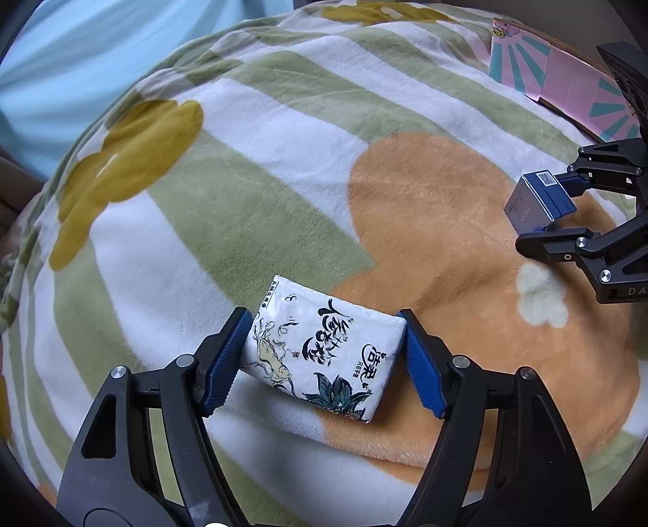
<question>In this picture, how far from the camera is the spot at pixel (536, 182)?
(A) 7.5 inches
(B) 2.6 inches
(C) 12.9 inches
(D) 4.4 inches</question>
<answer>D</answer>
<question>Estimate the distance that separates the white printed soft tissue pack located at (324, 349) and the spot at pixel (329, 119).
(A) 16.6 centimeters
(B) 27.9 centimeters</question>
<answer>A</answer>
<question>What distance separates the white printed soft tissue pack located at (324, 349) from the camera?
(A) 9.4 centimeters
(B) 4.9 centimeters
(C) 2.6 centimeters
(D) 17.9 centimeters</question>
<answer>A</answer>
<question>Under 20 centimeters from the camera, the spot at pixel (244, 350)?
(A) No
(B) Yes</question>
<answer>B</answer>
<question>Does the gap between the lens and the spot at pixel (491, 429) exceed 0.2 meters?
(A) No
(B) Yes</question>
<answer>A</answer>
